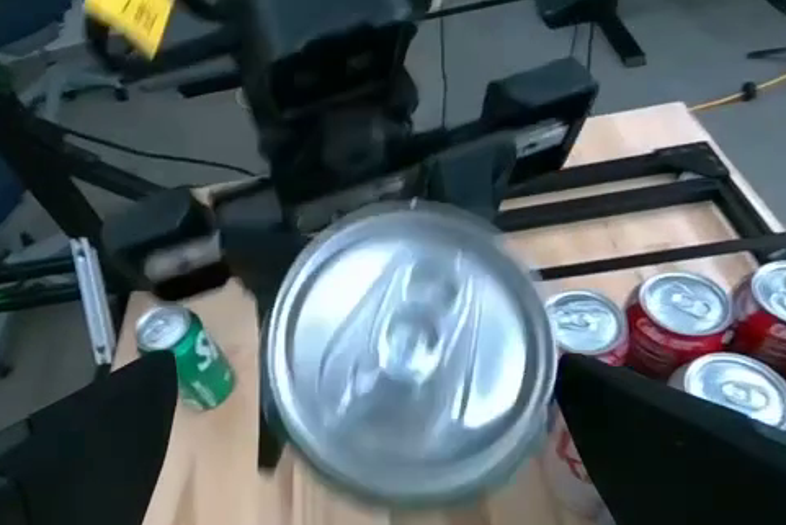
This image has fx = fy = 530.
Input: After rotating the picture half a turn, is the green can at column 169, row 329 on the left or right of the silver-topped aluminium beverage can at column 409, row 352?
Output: right
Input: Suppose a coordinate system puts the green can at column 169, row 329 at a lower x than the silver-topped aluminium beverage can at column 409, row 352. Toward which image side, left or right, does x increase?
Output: right
